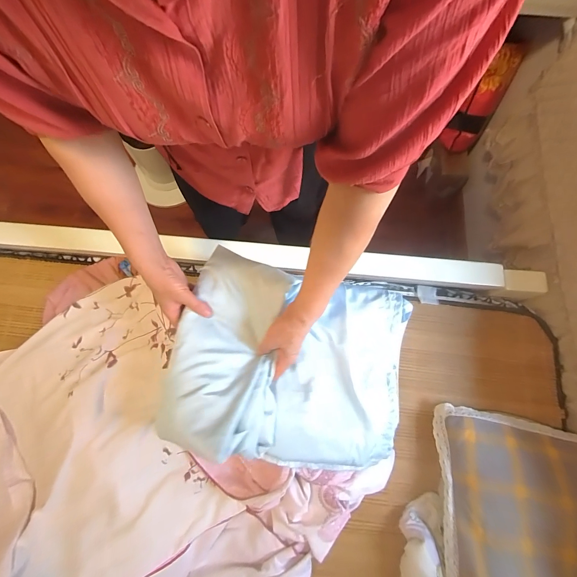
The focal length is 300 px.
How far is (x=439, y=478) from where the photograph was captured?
62.0cm

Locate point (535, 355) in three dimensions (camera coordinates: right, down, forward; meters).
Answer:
(0.562, 0.154, 0.691)

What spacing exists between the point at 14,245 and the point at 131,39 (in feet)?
2.466

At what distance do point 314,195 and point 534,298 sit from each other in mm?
593

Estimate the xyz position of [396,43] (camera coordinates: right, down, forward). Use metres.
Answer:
(0.065, -0.148, 0.182)

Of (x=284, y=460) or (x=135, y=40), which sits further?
(x=284, y=460)

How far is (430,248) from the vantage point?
1273 mm

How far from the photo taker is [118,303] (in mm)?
667

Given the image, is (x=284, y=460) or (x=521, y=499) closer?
(x=284, y=460)

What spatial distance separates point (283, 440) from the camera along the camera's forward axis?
475mm

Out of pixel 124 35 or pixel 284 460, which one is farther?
pixel 284 460

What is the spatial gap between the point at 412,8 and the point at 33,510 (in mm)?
870

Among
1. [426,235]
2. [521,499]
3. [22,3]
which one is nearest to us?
[22,3]

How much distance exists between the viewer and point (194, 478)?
57.5 cm

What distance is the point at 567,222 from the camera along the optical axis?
0.669 m

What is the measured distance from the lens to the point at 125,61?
0.223 metres

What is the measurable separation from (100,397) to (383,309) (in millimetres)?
552

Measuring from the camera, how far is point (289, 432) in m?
0.476

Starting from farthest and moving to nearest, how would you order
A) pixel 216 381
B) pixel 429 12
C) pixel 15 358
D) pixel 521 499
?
pixel 15 358
pixel 521 499
pixel 216 381
pixel 429 12

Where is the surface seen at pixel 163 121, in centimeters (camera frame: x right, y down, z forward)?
(-11.4, -15.3, 27.8)

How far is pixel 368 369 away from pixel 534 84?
0.886 m

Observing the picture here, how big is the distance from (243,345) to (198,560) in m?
0.426

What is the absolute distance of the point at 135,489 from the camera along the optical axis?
1.795ft
